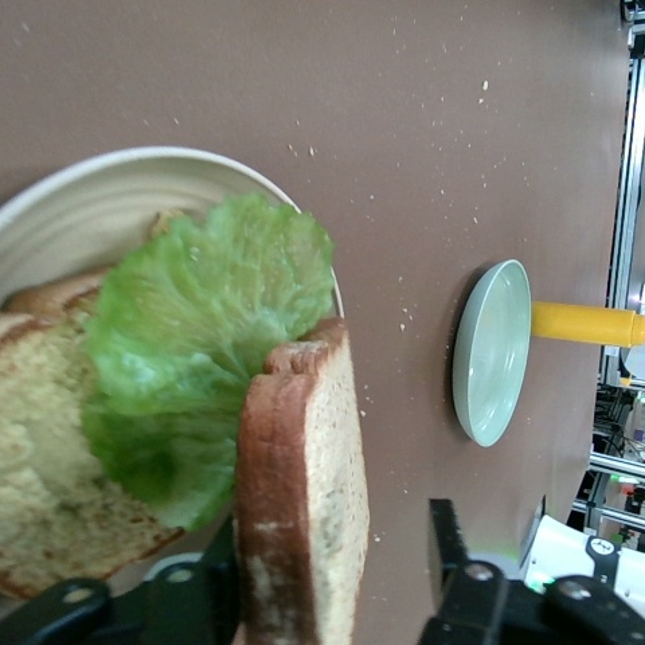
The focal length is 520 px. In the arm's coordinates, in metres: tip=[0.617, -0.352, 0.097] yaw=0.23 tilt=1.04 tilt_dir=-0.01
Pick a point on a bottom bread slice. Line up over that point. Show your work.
Bottom bread slice: pixel (11, 470)
Spot straight below the gripper: (204, 469)
Gap right in the image ≈ -0.056 m
Gap up in the image ≈ 0.025 m
Image right, in the arm's axes = (cos(yaw), sin(yaw)) = (cos(0.23), sin(0.23)) = (0.974, 0.228)
Image up, in the arm's axes = (-sin(yaw), cos(yaw)) = (-0.228, 0.974)
Move = gap right × image right + gap up × image up = -0.056 × (0.974, 0.228) + 0.025 × (-0.228, 0.974) = (-0.060, 0.012) m
Goal = tip + move = (0.617, -0.352) + (-0.060, 0.012) = (0.557, -0.340) m
Length of the move = √((-0.060)² + 0.012²) = 0.061 m
Lined up before the move (within 0.02 m)? 0.061 ≥ 0.02, so no
